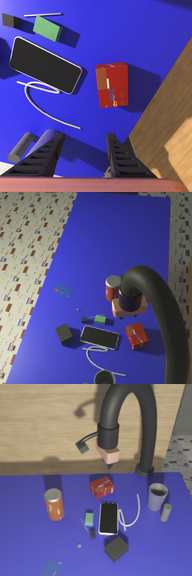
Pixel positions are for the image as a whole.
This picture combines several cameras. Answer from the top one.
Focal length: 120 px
The block near x=47, y=29 to the phone near x=44, y=65, how far? Answer in a sentence. My estimate is 75 mm.
From where the camera stands, is the block near x=47, y=29 or the cylinder near x=21, y=147 closer? Answer in a sentence. The block is nearer.
distance from camera to the box near x=112, y=84? Answer in a sentence. Its depth is about 242 mm.
Order point x=188, y=168 and point x=85, y=60 by distance to the camera: which is closest? Answer in a sentence. I'd say point x=85, y=60.
Depth to the cube near x=11, y=21, please. Tell me briefly. Roughly 222 mm.
Out of the phone near x=44, y=65 and point x=182, y=100, which is closer in? Tell me briefly. Closer: the phone near x=44, y=65
